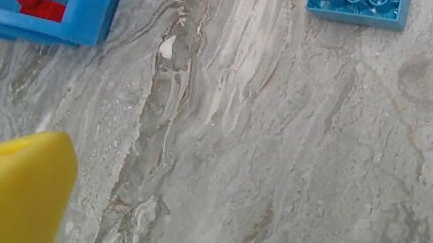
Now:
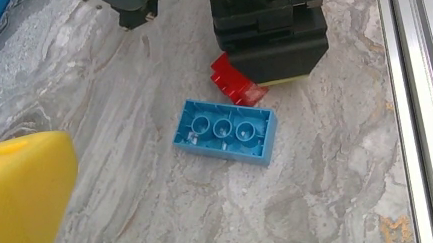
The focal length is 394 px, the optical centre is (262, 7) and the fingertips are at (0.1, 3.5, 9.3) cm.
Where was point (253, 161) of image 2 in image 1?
[387, 26]
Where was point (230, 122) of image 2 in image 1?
out of view
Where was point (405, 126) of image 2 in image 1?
out of view
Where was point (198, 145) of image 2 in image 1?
[330, 10]
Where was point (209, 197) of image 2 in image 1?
[342, 59]
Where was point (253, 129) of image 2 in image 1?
out of view
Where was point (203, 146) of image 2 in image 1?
[335, 10]
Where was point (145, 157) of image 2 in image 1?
[281, 23]
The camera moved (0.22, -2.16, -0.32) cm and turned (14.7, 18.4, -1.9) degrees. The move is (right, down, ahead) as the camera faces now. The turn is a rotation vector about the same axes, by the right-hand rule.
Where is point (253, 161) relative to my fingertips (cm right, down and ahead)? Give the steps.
Match in image 1: (387, 26)
Lens distortion: small
Corrected for the turn = (387, 26) rotated by (-14.7, -18.4, 1.9) degrees = (256, 130)
Parallax in y = 130 - 161 = -31 px
Pixels from centre = 130 - 7 = 123 px
Depth = (focal length · move down - pixels from centre · move ahead) / parallax = (394 · (-2.16) - 123 · (-0.32)) / (-31) = (-851.04 - (-39.36)) / (-31) = -811.68 / (-31) = 26.2 cm
Right of the camera = (x - centre x) · depth / focal length = (253 - 262) · 26.2 / 394 = -0.6 cm
Down from the camera = (y - centre y) · depth / focal length = (161 - 7) · 26.2 / 394 = 10.2 cm
Offset = (right, down, depth) - fingertips = (-0.6, 10.2, 26.2) - (0.1, 3.5, 9.3) = (-0.7, 6.7, 16.9) cm
Would closing now pinch that exact spot? no
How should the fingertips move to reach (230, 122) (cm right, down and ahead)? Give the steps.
Match in image 1: out of view, so can't triangulate
Depth by eye ≈ 26.0 cm
Right of the camera = (x - centre x) · depth / focal length = (230 - 262) · 26.0 / 394 = -2.1 cm
Down from the camera = (y - centre y) · depth / focal length = (122 - 7) · 26.0 / 394 = 7.6 cm
Offset = (right, down, depth) - fingertips = (-2.1, 7.6, 26.0) - (0.1, 3.5, 9.3) = (-2.2, 4.1, 16.7) cm
Would closing now pinch that exact spot? no
